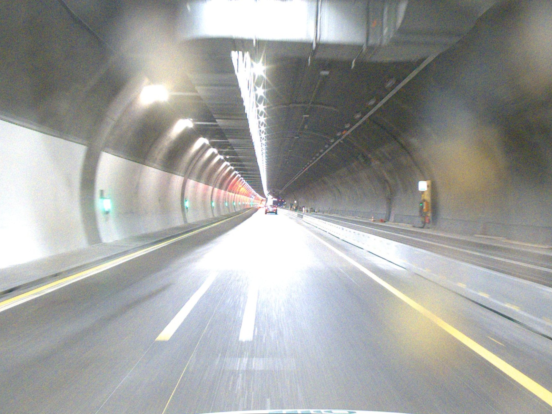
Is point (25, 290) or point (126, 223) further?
point (126, 223)

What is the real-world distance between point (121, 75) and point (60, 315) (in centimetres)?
1042

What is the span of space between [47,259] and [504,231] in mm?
20024

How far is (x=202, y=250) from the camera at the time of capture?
18.2 m

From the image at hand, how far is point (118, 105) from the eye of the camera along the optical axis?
59.0 feet

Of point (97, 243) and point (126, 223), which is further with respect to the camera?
point (126, 223)

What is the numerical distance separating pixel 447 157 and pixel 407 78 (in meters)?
7.70

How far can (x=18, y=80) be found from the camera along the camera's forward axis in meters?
11.7

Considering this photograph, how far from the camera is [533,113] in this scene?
2021 centimetres

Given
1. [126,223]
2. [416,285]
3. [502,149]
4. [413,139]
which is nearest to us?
[416,285]

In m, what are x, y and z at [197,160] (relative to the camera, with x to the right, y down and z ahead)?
(-5.48, -3.09, 38.80)

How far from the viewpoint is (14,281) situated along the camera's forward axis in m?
10.0

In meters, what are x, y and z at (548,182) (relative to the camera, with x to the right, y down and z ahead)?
(10.62, -0.92, 21.55)

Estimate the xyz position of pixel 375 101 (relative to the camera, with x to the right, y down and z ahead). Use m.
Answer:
(5.70, -5.79, 31.84)

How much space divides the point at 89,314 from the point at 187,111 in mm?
19494

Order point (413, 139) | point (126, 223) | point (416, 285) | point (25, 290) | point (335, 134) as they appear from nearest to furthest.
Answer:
point (25, 290) → point (416, 285) → point (126, 223) → point (413, 139) → point (335, 134)

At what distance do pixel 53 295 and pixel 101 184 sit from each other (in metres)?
10.8

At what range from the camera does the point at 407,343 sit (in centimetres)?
627

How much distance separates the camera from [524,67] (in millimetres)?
18477

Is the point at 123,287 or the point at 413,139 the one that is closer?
the point at 123,287

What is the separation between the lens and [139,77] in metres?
17.7

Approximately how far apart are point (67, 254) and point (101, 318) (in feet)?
26.7

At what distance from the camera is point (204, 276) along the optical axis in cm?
1171
